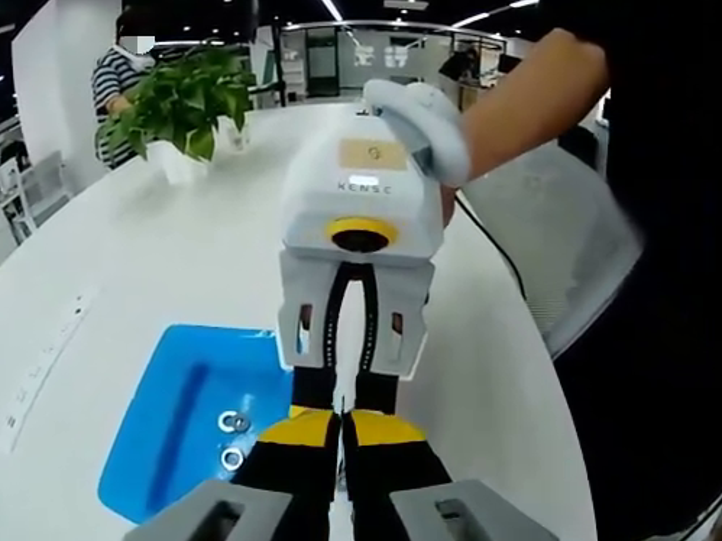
(1) If you stretched a string from the spot at (219,362) straight to the spot at (420,58), how long would it be? Give it in m.
Solution: 6.318 m
(2) Tell which is farther away: the spot at (326,230) or the spot at (375,262).
Solution: the spot at (375,262)
(3) Which one's further back, the spot at (420,58) or the spot at (238,437)?
Solution: the spot at (420,58)
(4) Is the spot at (110,454) more distant from the camera than 0.09 m?
Solution: yes
(5) how far between the spot at (326,230) and the spot at (128,268)
Give it in m.
Solution: 0.427 m
